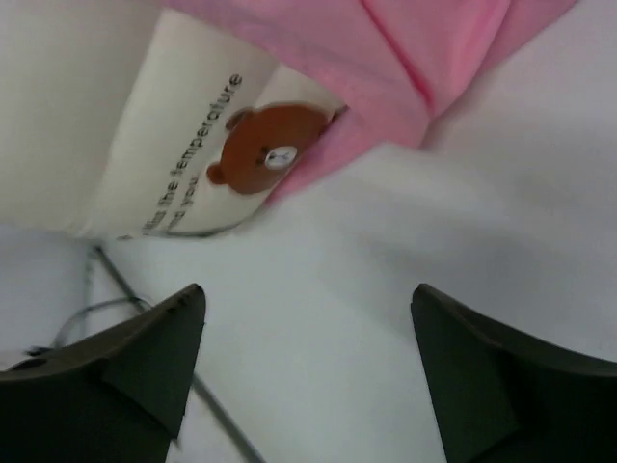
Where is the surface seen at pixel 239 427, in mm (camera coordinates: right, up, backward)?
(-78, -206, -401)

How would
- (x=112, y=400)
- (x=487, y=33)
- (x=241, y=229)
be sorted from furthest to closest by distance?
(x=241, y=229) > (x=487, y=33) > (x=112, y=400)

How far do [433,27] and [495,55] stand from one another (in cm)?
4.0

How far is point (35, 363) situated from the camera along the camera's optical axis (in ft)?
0.247

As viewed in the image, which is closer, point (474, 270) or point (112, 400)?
point (112, 400)

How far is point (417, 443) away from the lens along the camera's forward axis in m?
0.251

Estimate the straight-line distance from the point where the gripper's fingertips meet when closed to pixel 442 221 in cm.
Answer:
12.0

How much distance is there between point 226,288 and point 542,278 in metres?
0.300

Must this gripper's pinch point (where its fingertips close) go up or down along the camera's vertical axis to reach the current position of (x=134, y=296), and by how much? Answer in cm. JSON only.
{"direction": "down", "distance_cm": 7.5}

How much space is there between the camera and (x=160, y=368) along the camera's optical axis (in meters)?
0.103

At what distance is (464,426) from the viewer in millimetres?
100

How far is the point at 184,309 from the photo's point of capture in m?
0.123

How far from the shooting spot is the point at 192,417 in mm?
476

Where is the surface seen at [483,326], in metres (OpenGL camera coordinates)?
(0.044, -0.024, -0.097)

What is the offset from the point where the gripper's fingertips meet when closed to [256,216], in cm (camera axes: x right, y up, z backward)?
(-5.1, 4.0, -20.8)

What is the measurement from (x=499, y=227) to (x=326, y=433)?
0.217 metres

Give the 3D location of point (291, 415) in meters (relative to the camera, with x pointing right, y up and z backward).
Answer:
(-0.019, -0.163, -0.340)

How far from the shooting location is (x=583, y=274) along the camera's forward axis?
0.183 m

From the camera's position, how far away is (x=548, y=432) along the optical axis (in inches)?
2.53

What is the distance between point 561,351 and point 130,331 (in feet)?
0.333

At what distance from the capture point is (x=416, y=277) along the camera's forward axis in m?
0.246

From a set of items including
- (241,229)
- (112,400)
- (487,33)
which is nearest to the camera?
(112,400)

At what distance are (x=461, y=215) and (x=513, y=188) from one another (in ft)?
0.105

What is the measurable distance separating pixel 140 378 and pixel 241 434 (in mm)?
356

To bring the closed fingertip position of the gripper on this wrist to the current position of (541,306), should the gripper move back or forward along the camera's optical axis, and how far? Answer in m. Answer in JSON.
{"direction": "forward", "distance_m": 0.048}

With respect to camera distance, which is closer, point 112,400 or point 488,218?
point 112,400
